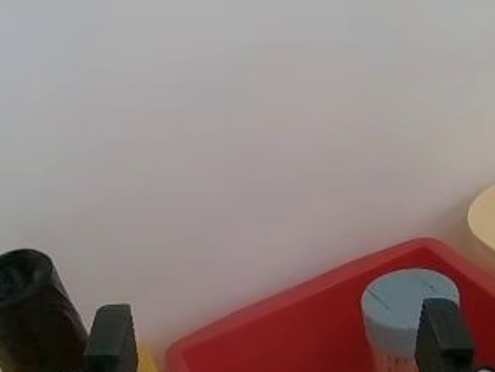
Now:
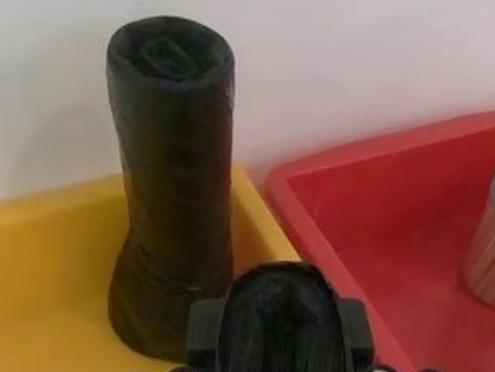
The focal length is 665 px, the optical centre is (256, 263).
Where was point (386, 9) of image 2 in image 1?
[231, 195]
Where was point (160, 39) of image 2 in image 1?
[6, 269]
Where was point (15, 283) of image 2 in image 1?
out of view
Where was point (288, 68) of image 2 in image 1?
[161, 259]
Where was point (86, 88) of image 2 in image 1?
out of view
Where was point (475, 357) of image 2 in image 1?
out of view
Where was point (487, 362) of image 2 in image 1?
out of view
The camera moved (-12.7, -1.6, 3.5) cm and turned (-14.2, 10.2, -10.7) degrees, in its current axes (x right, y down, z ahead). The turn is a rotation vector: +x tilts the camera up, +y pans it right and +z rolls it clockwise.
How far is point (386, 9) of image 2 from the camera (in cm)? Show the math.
Match in image 1: (231, 195)
Lens distortion: small
Corrected for the turn = (231, 195) rotated by (14.2, -10.2, 10.7) degrees = (136, 2)
Shift in x = 136 − 386 = -250 px
Pixels from centre = 136 − 256 = -120 px
Depth = (focal length × move right − pixels from centre × move ahead) / shift = (665 × (-12.7) − (-120) × 3.5) / (-250) = (-8445.5 − (-420)) / (-250) = -8025.5 / (-250) = 32.1 cm
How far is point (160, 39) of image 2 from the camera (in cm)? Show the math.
Match in image 1: (6, 269)
Lens distortion: small
Corrected for the turn = (6, 269) rotated by (14.2, -10.2, 10.7) degrees = (-134, 29)
Shift in x = -134 − 160 = -294 px
Pixels from centre = -134 − 256 = -390 px
Depth = (focal length × move right − pixels from centre × move ahead) / shift = (665 × (-12.7) − (-390) × 3.5) / (-294) = (-8445.5 − (-1365)) / (-294) = -7080.5 / (-294) = 24.1 cm
